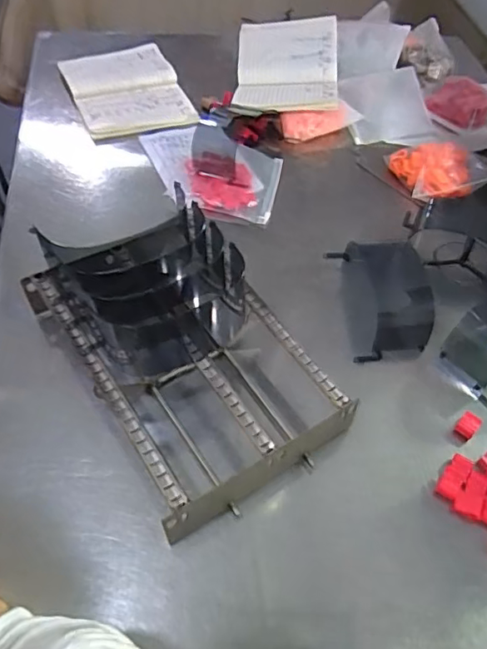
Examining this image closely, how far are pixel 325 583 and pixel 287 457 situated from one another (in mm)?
115

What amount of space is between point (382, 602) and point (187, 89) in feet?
2.658

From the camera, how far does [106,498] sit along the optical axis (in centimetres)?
48.6

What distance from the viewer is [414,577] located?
44.3 centimetres

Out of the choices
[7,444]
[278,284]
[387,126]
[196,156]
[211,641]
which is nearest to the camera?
[211,641]

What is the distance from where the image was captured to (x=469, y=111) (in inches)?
34.96

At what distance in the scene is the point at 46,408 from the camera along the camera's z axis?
548mm

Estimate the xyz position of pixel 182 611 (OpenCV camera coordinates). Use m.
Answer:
(-0.048, 0.238, 0.428)

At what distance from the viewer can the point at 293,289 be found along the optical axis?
65.1 cm

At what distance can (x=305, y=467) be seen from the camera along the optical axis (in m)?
0.504

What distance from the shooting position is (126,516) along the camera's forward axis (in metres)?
0.476

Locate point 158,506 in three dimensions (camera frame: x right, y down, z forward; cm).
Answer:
(-7.4, 16.7, 48.3)

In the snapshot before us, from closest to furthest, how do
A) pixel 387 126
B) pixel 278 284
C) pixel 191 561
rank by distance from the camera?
1. pixel 191 561
2. pixel 278 284
3. pixel 387 126

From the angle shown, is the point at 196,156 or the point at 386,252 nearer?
the point at 386,252

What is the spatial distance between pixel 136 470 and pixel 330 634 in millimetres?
226

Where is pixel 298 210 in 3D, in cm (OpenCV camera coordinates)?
(8.3, -16.3, 76.1)

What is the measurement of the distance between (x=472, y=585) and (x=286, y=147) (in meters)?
0.680

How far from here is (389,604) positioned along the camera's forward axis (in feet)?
1.400

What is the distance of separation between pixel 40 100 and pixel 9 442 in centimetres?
58.6

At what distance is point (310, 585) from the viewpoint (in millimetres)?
442

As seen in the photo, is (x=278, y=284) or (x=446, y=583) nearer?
(x=446, y=583)

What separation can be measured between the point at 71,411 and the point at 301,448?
0.769 feet

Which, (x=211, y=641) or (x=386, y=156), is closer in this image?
(x=211, y=641)
